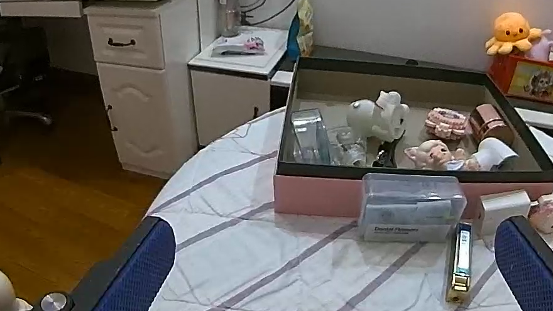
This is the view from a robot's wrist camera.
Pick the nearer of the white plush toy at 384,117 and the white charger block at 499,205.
The white charger block
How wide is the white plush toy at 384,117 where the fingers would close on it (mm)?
65 millimeters
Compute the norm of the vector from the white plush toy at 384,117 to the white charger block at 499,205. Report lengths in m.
0.156 meters
